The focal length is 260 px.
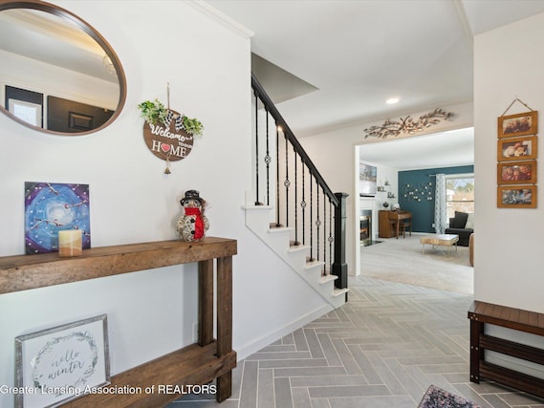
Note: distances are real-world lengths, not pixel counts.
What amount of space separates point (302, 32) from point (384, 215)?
7.75 meters

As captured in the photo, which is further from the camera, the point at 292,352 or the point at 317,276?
the point at 317,276

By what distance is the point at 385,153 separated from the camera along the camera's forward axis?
22.3 feet

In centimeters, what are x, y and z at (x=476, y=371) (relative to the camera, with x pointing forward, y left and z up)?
(170, -138, -113)

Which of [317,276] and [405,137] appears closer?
[317,276]

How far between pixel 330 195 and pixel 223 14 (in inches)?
82.4

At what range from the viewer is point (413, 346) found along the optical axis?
7.08 ft

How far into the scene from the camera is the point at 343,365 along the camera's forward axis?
192 centimetres

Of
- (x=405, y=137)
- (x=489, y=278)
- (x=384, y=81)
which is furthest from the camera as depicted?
(x=405, y=137)

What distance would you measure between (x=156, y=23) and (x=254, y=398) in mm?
2404

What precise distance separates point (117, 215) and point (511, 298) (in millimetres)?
2643

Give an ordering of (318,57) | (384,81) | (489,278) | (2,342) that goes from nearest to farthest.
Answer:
(2,342) < (489,278) < (318,57) < (384,81)

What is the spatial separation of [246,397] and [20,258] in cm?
143

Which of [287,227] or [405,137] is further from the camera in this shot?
[405,137]

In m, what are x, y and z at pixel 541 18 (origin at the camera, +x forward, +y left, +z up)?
(1.68, -1.80, 1.24)

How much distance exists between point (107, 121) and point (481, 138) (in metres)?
2.52

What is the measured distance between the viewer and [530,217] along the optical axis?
1730mm

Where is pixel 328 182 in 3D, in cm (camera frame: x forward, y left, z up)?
(479, -106, 40)

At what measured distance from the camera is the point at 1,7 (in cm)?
111

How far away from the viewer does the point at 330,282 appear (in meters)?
2.91

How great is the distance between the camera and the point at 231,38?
6.60 feet

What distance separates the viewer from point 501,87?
182 cm

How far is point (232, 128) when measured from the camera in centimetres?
199
